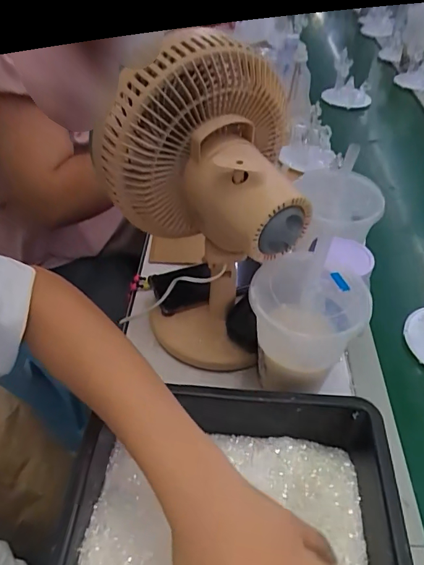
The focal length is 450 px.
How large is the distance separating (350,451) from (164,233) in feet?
1.012

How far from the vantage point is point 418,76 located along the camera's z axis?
4.166 feet

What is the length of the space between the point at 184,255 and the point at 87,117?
26.8 cm

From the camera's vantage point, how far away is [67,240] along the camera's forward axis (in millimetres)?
731

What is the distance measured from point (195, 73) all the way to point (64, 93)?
0.484 ft

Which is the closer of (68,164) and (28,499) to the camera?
(68,164)

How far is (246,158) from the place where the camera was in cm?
41.4

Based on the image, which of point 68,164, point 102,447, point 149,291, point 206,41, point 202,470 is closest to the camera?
point 202,470

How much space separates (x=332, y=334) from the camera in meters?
0.410

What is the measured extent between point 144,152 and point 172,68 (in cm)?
7.8

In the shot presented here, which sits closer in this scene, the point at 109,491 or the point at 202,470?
the point at 202,470

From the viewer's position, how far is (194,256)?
66.0 cm

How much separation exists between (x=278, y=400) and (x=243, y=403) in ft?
0.110

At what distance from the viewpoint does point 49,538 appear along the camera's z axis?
2.350ft

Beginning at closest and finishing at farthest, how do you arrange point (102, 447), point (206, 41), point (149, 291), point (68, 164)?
point (206, 41)
point (102, 447)
point (68, 164)
point (149, 291)

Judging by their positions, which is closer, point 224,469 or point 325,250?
point 224,469

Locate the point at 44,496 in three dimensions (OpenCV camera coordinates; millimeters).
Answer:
(-272, 347, 728)

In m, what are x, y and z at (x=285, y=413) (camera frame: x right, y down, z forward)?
(0.072, 0.128, 0.439)

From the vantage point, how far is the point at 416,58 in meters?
1.207

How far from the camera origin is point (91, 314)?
0.412 meters

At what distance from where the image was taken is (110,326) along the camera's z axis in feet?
1.361

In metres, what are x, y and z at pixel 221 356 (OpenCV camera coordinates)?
(0.012, 0.091, 0.556)

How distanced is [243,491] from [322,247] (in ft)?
0.850
